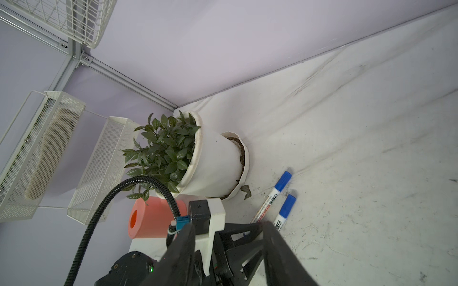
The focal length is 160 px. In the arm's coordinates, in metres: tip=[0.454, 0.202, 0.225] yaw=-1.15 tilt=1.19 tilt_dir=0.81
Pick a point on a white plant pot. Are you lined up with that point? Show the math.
White plant pot: at (210, 179)
Where the gripper would land if lowered vertically: (328, 239)
Error right in the image ≈ -0.148 m
Error up in the image ≈ 0.093 m
Image right, in the arm's axes = (cos(yaw), sin(yaw)) = (cos(-1.15), sin(-1.15)) = (0.408, -0.913)
Image up, in the arm's axes = (-sin(yaw), cos(yaw)) = (0.913, 0.408)
Move = error right · image right + error up · image up = -0.148 · (0.408, -0.913) + 0.093 · (0.913, 0.408) = (0.025, 0.173) m
Target = tip + move = (0.454, 0.202) + (0.025, 0.173) = (0.479, 0.375) m
Distance to move = √(0.025² + 0.173²) = 0.175 m
Lined up (within 0.02 m)? 0.175 ≥ 0.02, so no
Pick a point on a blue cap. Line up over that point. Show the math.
Blue cap: at (287, 176)
Where the gripper would land if lowered vertically: (328, 239)
Error right in the image ≈ -0.033 m
Error up in the image ≈ 0.088 m
Image right, in the arm's axes = (cos(yaw), sin(yaw)) = (cos(-1.15), sin(-1.15)) = (0.408, -0.913)
Image up, in the arm's axes = (-sin(yaw), cos(yaw)) = (0.913, 0.408)
Move = error right · image right + error up · image up = -0.033 · (0.408, -0.913) + 0.088 · (0.913, 0.408) = (0.067, 0.066) m
Target = tip + move = (0.454, 0.202) + (0.067, 0.066) = (0.521, 0.268) m
Distance to move = √(0.067² + 0.066²) = 0.094 m
Lined up before moving (within 0.02 m)? 0.094 ≥ 0.02, so no
